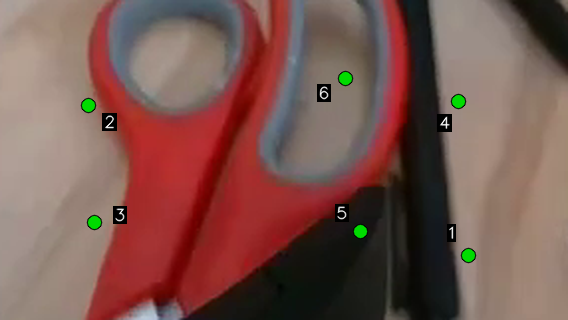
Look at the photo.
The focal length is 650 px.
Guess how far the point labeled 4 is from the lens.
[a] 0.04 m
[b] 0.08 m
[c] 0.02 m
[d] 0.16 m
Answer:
[d]
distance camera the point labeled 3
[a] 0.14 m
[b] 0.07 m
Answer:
[a]
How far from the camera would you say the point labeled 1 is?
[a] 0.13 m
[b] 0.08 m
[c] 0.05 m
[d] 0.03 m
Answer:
[a]
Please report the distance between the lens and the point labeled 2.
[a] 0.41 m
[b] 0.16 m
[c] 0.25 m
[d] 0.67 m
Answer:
[b]
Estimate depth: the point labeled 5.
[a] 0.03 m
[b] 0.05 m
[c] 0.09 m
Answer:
[c]
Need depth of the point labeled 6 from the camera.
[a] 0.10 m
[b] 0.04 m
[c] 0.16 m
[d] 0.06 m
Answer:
[c]
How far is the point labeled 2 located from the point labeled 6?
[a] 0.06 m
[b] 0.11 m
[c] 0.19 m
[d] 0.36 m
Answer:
[a]
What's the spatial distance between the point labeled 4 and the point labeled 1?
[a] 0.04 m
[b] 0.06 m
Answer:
[a]
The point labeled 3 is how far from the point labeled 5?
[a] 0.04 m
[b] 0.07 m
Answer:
[b]
